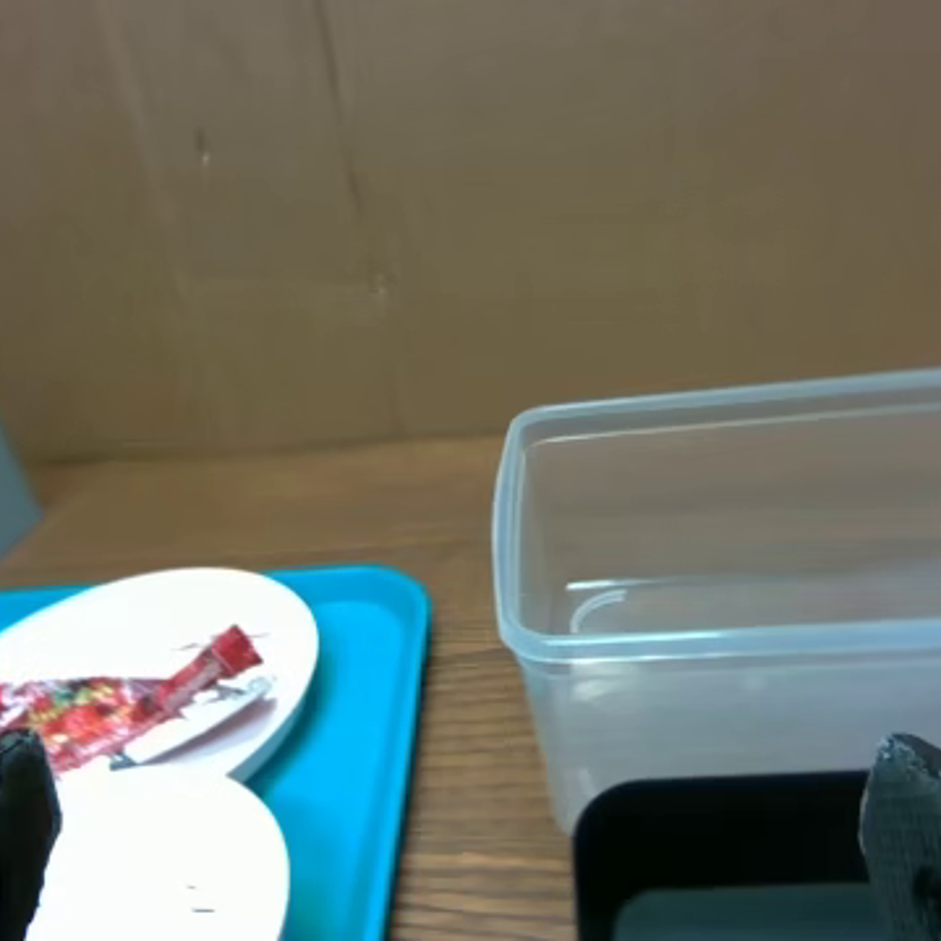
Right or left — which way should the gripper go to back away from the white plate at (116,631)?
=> right
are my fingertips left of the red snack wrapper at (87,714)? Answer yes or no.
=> no
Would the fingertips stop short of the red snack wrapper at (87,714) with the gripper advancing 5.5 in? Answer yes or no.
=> yes
